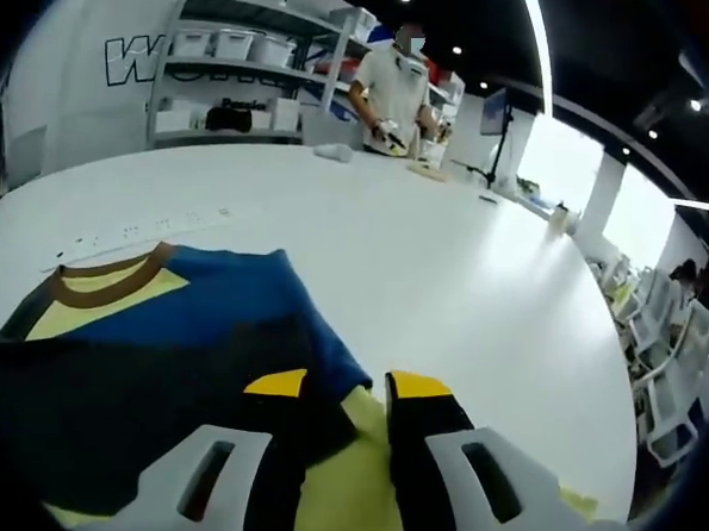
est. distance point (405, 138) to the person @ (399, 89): 29 cm
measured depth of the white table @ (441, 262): 31 cm
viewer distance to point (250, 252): 23 cm
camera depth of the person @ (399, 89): 110 cm
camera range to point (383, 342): 17 cm
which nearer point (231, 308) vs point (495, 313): point (231, 308)
